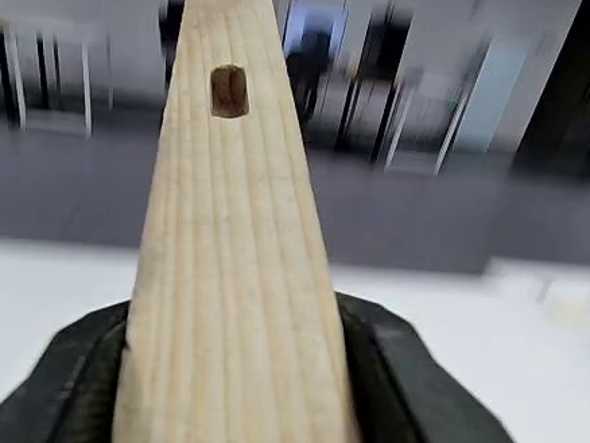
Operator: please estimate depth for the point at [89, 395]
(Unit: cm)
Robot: 6.1
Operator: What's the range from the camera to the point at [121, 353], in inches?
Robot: 2.9
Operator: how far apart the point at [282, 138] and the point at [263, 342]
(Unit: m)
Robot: 0.057
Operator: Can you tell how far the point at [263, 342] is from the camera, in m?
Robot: 0.076
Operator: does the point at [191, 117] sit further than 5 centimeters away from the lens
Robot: Yes.
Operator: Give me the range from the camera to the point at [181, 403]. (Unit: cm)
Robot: 6.9
